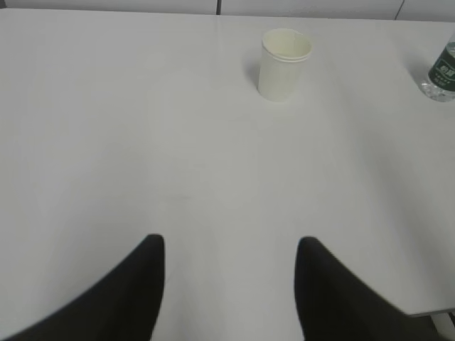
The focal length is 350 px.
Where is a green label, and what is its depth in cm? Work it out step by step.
Location: (441, 74)
Opposite edges: (441, 52), (441, 87)
Span in the image = 87 - 52 = 35 px
Real span ≈ 5.3 cm
Depth = focal length · real span / span in the image = 350 · 5.3 / 35 = 53.0 cm
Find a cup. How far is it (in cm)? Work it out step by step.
Location: (286, 47)
Opposite edges: (281, 101), (288, 29)
Span in the image = √((288 - 281)² + (101 - 29)²) = 72 px
Real span ≈ 10.3 cm
Depth = focal length · real span / span in the image = 350 · 10.3 / 72 = 50.1 cm
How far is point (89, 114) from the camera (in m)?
0.480
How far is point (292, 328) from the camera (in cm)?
33.0
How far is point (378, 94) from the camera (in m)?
0.572
